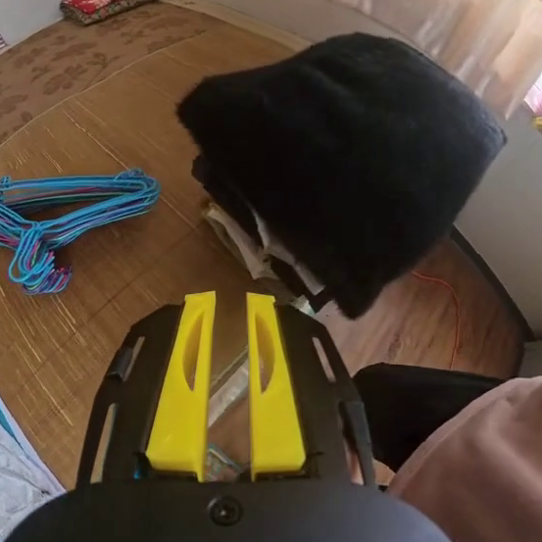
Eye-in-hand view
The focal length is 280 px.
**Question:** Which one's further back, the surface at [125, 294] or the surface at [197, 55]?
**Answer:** surface at [197, 55]

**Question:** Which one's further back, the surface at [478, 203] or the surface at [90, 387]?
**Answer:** surface at [478, 203]

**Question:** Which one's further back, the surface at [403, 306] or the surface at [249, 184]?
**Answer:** surface at [403, 306]

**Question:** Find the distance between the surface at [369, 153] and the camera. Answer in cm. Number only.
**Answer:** 27.2

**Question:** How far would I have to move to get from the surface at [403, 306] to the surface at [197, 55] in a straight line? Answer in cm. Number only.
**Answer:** 142.0

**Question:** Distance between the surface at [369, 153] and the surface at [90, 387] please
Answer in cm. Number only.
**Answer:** 60.4

